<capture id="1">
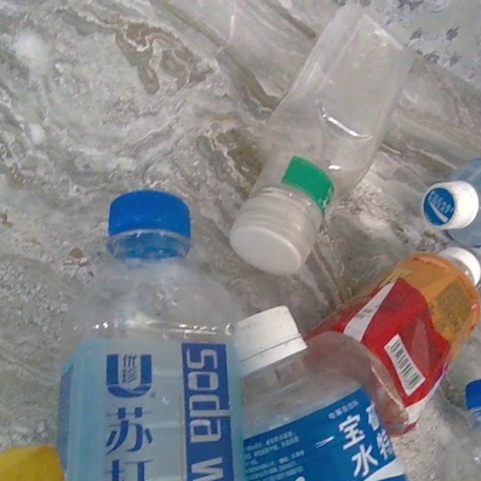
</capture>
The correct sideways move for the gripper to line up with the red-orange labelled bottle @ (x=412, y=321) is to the right.
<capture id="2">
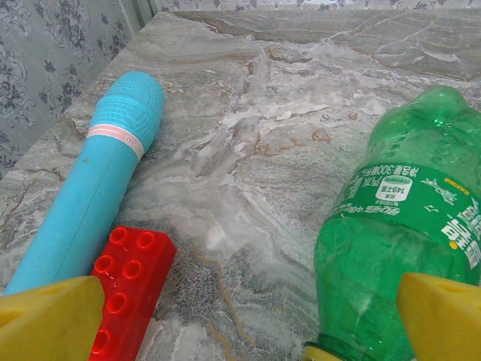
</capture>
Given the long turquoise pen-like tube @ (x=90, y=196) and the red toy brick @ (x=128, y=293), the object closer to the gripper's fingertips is the red toy brick.
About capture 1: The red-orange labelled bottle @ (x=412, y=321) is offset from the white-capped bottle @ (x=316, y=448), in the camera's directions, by 4.6 centimetres right, 4.1 centimetres up and 5.0 centimetres forward.
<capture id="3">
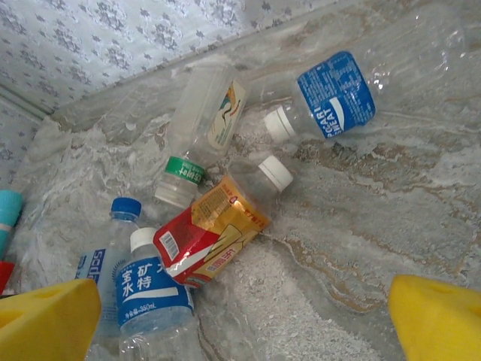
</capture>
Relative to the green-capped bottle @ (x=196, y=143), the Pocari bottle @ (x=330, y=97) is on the right in the image.
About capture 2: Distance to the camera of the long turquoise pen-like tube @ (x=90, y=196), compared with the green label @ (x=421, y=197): farther.
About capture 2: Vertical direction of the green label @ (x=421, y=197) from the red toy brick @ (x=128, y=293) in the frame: up
